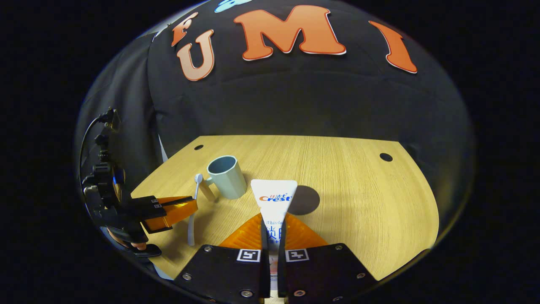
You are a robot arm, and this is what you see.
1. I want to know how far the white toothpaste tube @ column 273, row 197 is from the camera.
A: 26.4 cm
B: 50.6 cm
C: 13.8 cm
C
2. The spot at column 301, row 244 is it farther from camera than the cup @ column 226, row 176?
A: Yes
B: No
B
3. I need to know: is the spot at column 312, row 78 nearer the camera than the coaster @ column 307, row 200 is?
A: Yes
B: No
B
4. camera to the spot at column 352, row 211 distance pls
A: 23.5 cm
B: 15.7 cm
A
